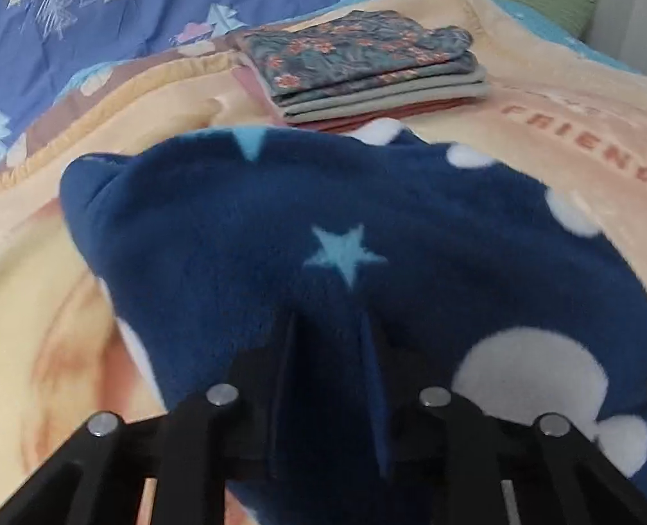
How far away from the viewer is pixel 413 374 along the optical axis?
0.09 meters

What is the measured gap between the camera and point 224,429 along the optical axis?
2.95 inches

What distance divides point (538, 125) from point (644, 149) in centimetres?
12.5

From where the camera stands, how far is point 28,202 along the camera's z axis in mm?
436

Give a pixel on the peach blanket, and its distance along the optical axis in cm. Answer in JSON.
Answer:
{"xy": [617, 123], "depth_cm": 32.1}

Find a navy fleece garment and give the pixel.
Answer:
(393, 225)

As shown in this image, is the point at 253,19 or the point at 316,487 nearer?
the point at 316,487

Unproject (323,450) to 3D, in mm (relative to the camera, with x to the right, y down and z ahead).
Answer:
(0, 54, 103)

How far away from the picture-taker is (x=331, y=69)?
1.046 feet

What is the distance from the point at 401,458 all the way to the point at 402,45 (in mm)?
389

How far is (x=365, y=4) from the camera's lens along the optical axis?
557 millimetres

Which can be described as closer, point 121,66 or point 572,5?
point 121,66

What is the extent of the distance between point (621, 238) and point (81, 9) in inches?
41.54

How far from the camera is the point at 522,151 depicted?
31.3 cm

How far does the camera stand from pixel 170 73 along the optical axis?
1.663 feet

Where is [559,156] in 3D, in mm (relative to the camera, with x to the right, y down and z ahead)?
(214, -91, 303)

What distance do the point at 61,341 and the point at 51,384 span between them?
0.04 m

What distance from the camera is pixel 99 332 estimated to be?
24.6 cm

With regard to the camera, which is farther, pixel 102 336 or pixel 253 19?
pixel 253 19
